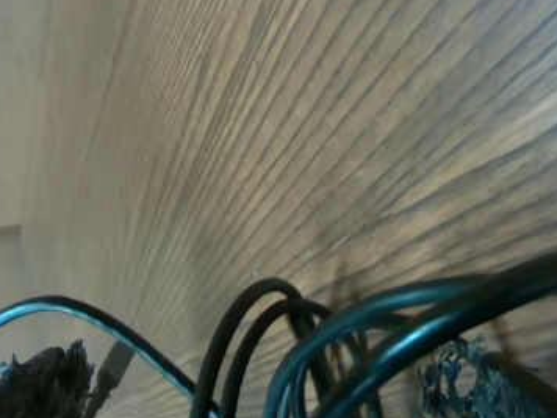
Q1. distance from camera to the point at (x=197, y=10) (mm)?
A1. 250 millimeters

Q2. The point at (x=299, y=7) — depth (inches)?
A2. 7.3 inches

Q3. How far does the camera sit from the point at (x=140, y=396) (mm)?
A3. 457 millimeters

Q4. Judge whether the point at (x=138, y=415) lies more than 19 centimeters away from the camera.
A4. yep

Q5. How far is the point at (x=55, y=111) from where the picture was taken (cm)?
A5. 54.7 centimeters

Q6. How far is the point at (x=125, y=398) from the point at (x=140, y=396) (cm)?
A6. 5.4 centimeters

